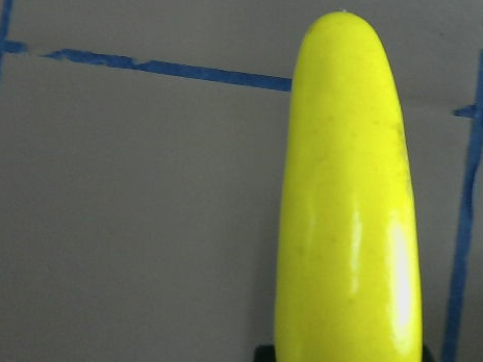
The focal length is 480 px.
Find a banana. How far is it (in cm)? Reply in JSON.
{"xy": [349, 293], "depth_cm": 12.3}
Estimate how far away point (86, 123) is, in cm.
39.6
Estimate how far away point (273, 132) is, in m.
0.369
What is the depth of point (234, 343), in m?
0.362
